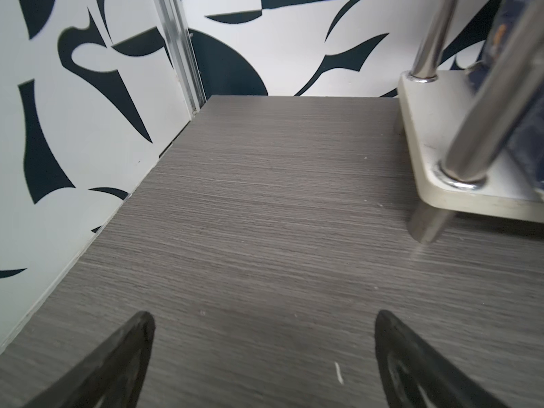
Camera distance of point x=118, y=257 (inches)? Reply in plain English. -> Somewhere near 8 in.
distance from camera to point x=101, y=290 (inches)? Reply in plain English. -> About 8 in.
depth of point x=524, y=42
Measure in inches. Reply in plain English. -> Roughly 4 in from the viewpoint.
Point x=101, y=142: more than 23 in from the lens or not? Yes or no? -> No.
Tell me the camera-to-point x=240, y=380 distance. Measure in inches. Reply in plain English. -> 6 in, roughly.
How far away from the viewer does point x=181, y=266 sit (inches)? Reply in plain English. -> It's about 8 in away.
